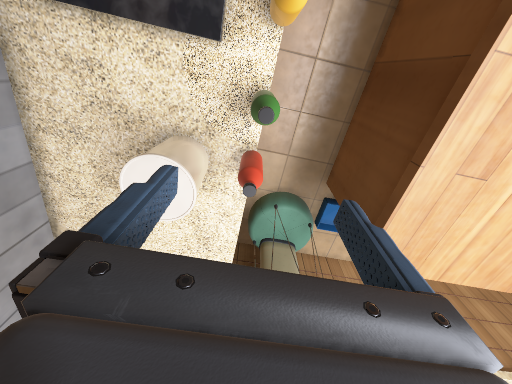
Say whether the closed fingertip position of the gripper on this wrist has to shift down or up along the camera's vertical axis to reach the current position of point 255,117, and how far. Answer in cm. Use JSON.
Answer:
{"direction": "up", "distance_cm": 17.4}

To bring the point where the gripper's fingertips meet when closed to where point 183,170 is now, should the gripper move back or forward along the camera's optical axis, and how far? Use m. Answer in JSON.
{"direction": "forward", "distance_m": 0.366}

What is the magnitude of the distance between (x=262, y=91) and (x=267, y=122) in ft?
0.55

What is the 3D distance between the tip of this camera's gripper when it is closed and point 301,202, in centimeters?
163.8

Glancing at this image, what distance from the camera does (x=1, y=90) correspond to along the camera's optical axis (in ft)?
1.96

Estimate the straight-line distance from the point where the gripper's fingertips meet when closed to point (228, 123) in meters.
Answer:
0.58

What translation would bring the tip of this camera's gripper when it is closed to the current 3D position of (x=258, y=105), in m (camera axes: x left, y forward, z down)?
(-0.002, 0.341, -0.194)

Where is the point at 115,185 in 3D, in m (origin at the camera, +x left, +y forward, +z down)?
(0.494, 0.787, -0.023)

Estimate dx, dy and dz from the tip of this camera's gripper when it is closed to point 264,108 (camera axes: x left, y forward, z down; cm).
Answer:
(-1.4, 30.0, -17.2)

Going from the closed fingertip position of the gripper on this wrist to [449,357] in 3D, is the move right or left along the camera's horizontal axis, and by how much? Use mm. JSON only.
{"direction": "right", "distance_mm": 43}

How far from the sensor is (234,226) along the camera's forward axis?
34.11 inches

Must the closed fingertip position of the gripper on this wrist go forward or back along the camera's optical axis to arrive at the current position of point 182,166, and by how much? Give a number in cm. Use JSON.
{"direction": "forward", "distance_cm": 36.5}

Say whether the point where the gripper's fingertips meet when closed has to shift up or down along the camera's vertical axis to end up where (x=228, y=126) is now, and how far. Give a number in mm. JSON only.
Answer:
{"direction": "up", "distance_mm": 204}

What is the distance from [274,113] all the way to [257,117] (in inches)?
1.54

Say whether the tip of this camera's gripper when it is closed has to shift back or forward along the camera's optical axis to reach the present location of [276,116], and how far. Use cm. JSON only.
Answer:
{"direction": "forward", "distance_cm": 36.3}

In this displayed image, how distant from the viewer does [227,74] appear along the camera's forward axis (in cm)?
61.9

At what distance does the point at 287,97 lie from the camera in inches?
58.52

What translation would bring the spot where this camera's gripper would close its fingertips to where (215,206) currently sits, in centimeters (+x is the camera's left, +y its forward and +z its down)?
(15.2, 67.1, 5.1)

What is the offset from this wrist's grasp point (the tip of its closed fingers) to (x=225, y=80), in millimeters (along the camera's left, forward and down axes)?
(89, 474, -315)

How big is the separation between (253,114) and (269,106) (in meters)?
0.05
